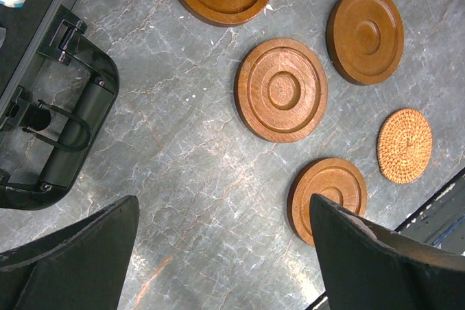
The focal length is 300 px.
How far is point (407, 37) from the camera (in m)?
0.38
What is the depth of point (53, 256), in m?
0.08
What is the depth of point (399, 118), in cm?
38.3
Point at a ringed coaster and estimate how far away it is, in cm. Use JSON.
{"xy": [280, 81], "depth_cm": 31.6}
